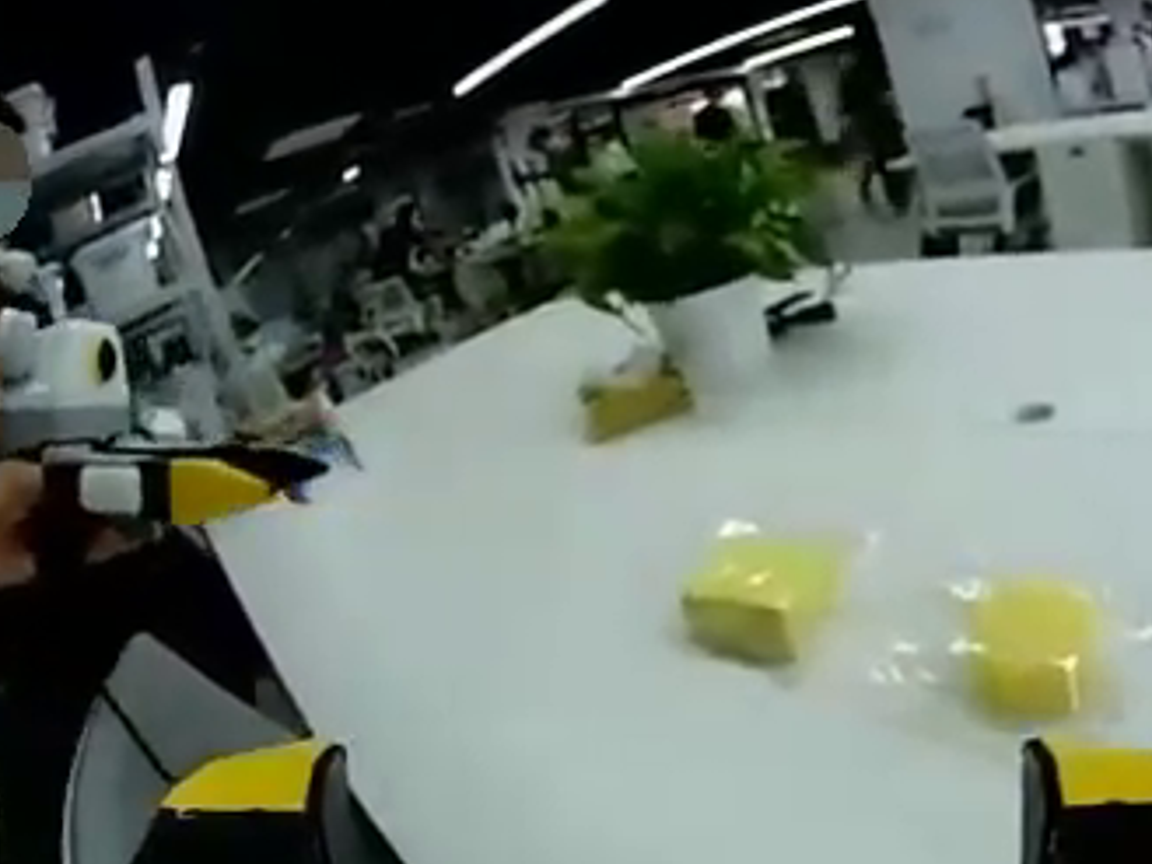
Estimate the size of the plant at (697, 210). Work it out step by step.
Physical span ≈ 35.2 cm
Opposite edges: (546, 241), (810, 187)
Span in pixels = √((810 − 546)² + (241 − 187)²) = 269 px
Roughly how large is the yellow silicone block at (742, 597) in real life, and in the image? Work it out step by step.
Physical span ≈ 9.3 cm
Opposite edges: (684, 592), (830, 606)
Span in pixels = √((830 − 684)² + (606 − 592)²) = 147 px
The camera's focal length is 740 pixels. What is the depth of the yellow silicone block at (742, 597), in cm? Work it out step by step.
Distance = focal length × physical span ÷ span in pixels = 740 × 9.3 ÷ 147 = 46.8 cm
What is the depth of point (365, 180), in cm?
531.4
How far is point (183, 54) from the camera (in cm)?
315.6
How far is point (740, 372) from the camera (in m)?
0.946
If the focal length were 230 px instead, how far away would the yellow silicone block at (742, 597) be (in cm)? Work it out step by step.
Distance = focal length × physical span ÷ span in pixels = 230 × 9.3 ÷ 147 = 14.6 cm
